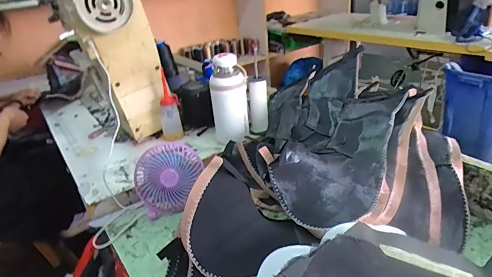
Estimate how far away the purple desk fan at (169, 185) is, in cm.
70.2
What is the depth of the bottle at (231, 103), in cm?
81.3
